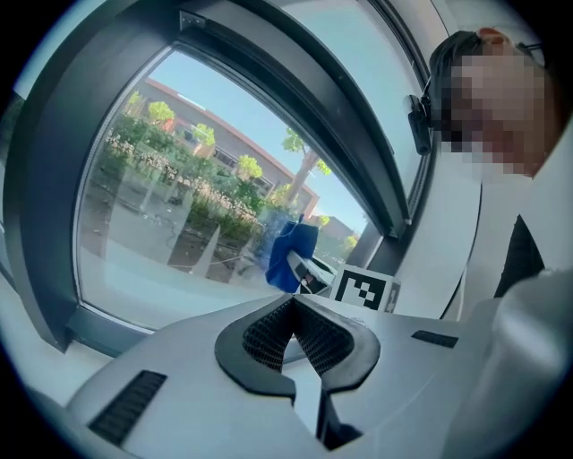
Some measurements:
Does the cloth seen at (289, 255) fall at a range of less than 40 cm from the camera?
Yes
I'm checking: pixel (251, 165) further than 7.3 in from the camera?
Yes
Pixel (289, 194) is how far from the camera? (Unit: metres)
It's about 0.324 m away.
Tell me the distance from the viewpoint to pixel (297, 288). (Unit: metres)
Approximately 0.249 m.
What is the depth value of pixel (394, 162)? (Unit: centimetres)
It's about 29.4 cm away.
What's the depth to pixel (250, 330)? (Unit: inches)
It's 2.4 in away.
